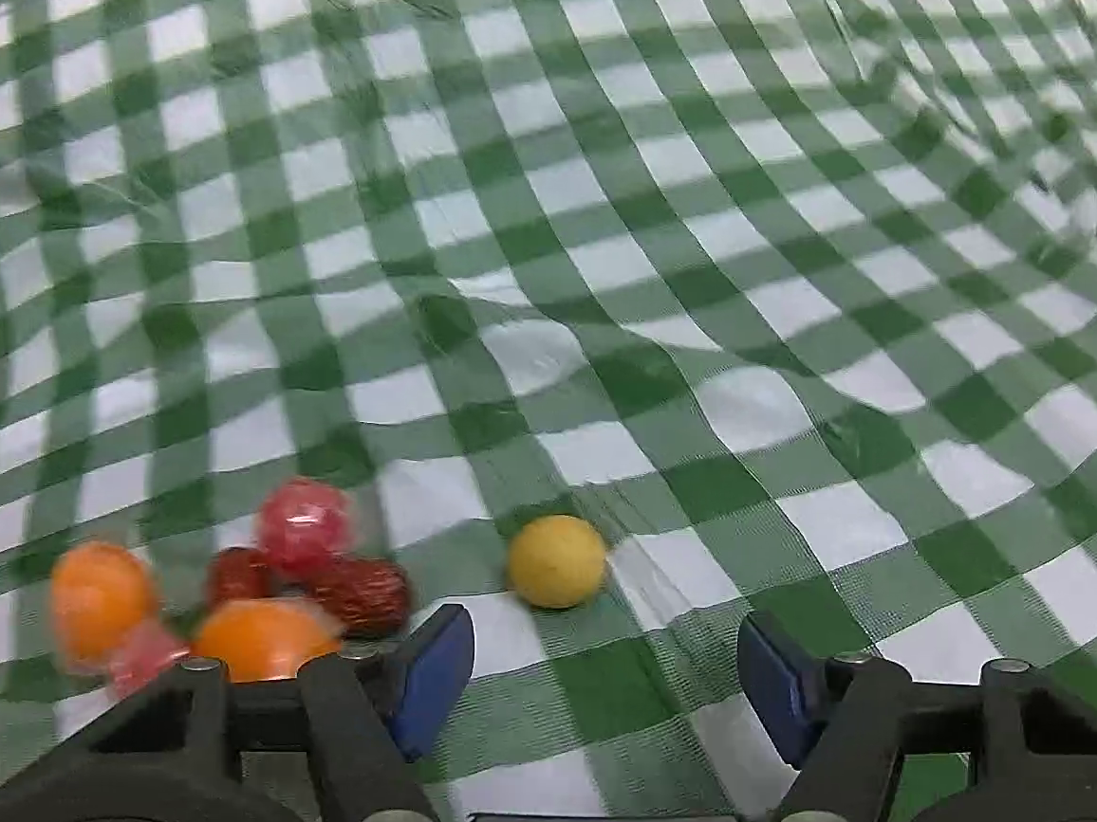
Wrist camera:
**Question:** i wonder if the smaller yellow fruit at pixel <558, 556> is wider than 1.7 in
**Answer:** nope

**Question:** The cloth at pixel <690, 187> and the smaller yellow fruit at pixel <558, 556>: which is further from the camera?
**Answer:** The cloth is farther.

